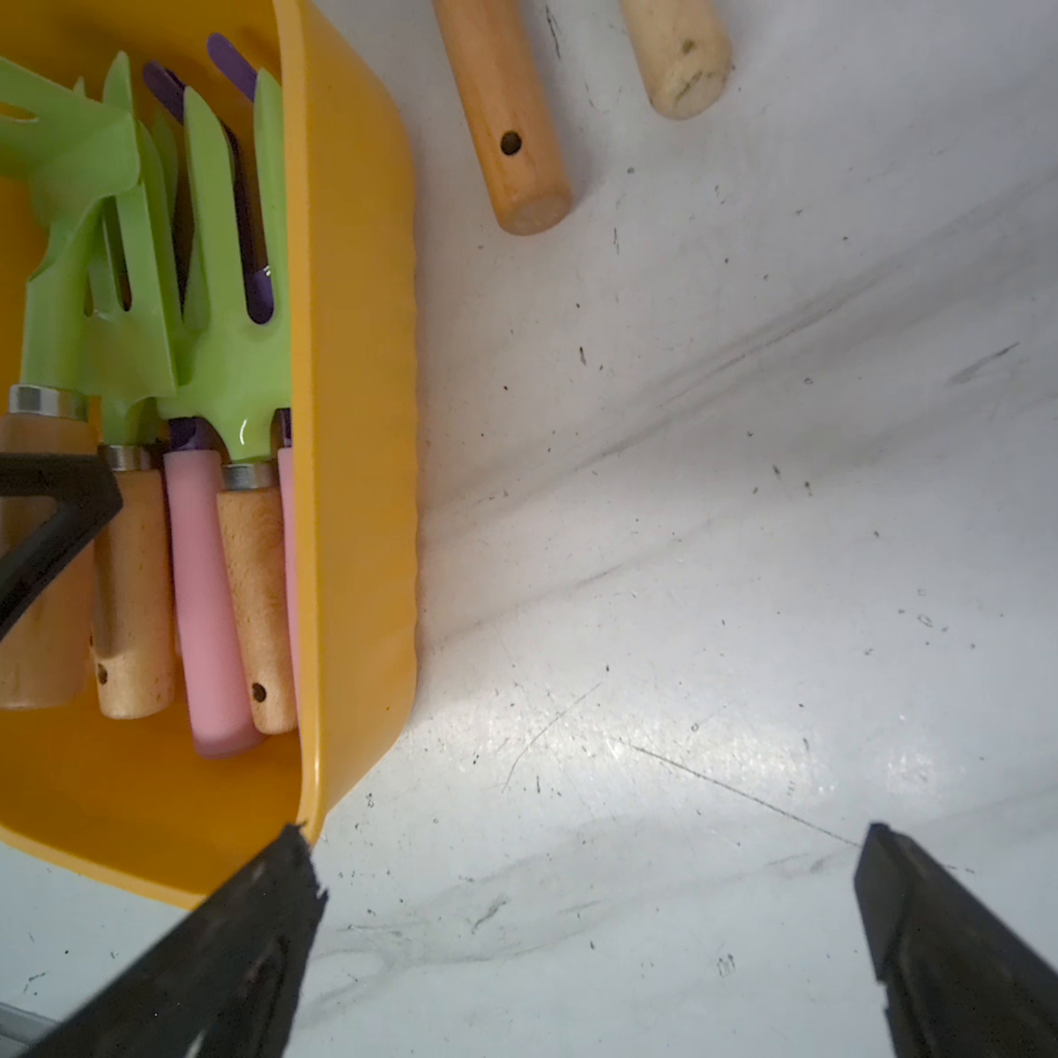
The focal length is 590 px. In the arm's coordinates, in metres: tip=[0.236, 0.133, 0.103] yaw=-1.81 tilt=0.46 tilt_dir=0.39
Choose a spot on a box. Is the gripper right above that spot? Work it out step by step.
Box: at (354, 366)
Going straight down, the gripper lands at: (684, 676)
Gap right in the picture ≈ -0.079 m
Gap up in the picture ≈ 0.083 m
Picture right, in the arm's axes = (cos(yaw), sin(yaw)) = (cos(-1.81), sin(-1.81)) = (-0.237, -0.972)
Picture up, in the arm's axes = (-sin(yaw), cos(yaw)) = (0.972, -0.237)
Move = gap right × picture right + gap up × picture up = -0.079 × (-0.237, -0.972) + 0.083 × (0.972, -0.237) = (0.099, 0.057) m
Goal = tip + move = (0.236, 0.133) + (0.099, 0.057) = (0.335, 0.190) m
Distance to move = √(0.099² + 0.057²) = 0.114 m
Lined up (within 0.02 m)? 0.114 ≥ 0.02, so no
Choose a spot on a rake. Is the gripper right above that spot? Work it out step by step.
Rake: at (62, 182)
Going straight down, the gripper lands at: (684, 676)
Gap right in the picture ≈ -0.192 m
Gap up in the picture ≈ 0.141 m
Picture right, in the arm's axes = (cos(yaw), sin(yaw)) = (cos(-1.81), sin(-1.81)) = (-0.237, -0.972)
Picture up, in the arm's axes = (-sin(yaw), cos(yaw)) = (0.972, -0.237)
Move = gap right × picture right + gap up × picture up = -0.192 × (-0.237, -0.972) + 0.141 × (0.972, -0.237) = (0.183, 0.153) m
Goal = tip + move = (0.236, 0.133) + (0.183, 0.153) = (0.419, 0.286) m
Distance to move = √(0.183² + 0.153²) = 0.239 m
Lined up (within 0.02 m)? 0.239 ≥ 0.02, so no
